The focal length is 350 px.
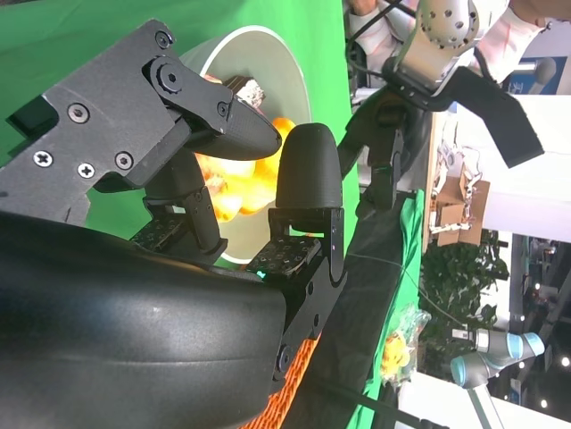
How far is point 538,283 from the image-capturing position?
14.940 ft

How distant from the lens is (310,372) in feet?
3.122

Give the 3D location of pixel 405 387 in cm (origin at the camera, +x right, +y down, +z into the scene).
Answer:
(60.1, 90.9, 179.9)

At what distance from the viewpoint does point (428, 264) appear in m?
4.187

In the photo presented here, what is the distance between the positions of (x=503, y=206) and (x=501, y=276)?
7.076 ft

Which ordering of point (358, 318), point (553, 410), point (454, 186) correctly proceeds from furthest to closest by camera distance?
point (553, 410), point (454, 186), point (358, 318)

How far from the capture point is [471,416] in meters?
1.641

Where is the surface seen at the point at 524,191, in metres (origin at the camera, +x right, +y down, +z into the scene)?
(1.586, -0.149, 2.331)

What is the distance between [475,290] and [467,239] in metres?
2.238

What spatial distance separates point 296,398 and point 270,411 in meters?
0.515

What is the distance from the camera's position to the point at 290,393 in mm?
469

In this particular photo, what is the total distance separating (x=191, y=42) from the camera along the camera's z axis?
0.343 meters

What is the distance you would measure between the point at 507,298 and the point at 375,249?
403.1 centimetres

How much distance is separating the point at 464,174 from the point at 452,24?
215.4 cm

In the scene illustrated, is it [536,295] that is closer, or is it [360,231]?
[360,231]

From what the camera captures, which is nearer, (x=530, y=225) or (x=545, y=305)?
(x=530, y=225)

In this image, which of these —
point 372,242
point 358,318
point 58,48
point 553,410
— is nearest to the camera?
point 58,48

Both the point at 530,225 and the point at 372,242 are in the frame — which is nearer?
the point at 372,242

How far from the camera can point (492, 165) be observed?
7.580 feet

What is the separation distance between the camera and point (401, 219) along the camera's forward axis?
1.266m

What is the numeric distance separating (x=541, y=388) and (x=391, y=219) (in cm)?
466.4

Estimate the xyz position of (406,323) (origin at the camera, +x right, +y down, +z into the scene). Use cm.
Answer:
(36.6, 34.9, 109.2)

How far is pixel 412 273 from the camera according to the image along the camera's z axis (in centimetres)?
126.8
